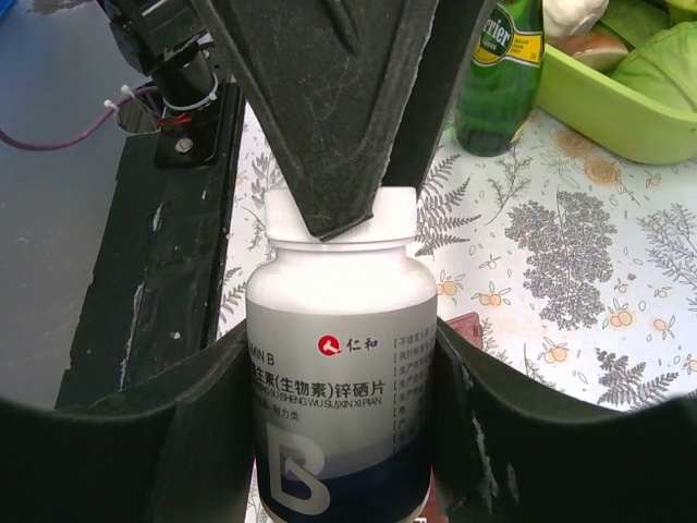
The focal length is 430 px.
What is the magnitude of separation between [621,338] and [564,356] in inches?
1.78

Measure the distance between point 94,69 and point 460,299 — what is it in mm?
552

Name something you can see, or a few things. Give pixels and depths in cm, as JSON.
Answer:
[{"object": "green tray", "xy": [610, 109], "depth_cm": 34.5}, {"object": "dark green bottle", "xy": [501, 76], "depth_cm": 33.1}]

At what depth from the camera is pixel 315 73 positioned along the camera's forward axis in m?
0.083

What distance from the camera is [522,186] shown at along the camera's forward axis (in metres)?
0.388

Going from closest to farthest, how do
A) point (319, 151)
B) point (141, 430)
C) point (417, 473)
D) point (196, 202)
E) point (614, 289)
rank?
1. point (141, 430)
2. point (319, 151)
3. point (417, 473)
4. point (614, 289)
5. point (196, 202)

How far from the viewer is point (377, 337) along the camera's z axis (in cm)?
9.4

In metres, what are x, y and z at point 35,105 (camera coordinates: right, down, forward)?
(-0.396, -0.203, 0.534)

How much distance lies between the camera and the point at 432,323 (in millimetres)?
108

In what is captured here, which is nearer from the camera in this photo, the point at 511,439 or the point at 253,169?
the point at 511,439

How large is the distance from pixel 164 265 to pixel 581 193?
384mm

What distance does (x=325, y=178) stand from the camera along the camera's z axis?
87 mm

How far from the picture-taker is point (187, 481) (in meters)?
0.074

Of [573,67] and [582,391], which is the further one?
[573,67]

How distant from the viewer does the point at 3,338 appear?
15.10 inches

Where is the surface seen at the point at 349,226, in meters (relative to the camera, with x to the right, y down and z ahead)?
(0.000, -0.008, 0.090)

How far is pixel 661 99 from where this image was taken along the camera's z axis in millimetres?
324

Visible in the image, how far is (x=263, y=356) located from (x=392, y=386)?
3.1 centimetres
